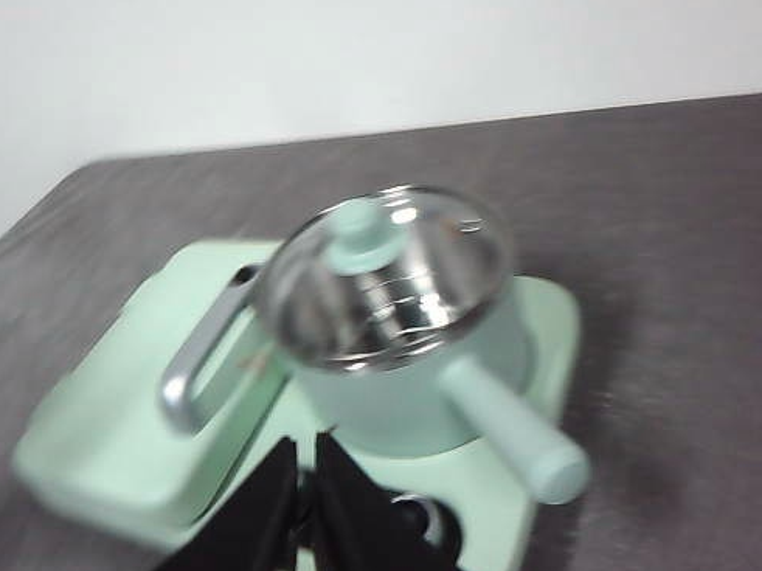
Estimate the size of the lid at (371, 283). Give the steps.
True size ≈ 15.0 cm
Edge pixels: (272, 333), (500, 219)
Size in the image = √((500 − 272)² + (333 − 219)²) = 255 px
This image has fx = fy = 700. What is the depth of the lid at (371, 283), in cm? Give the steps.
Depth = focal length × true size ÷ size in the image = 700 × 15.0 ÷ 255 = 41.2 cm
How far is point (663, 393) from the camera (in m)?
0.453
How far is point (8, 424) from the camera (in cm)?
67.7
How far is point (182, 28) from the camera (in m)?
0.880
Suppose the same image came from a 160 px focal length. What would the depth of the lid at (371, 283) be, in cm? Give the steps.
Depth = focal length × true size ÷ size in the image = 160 × 15.0 ÷ 255 = 9.4 cm
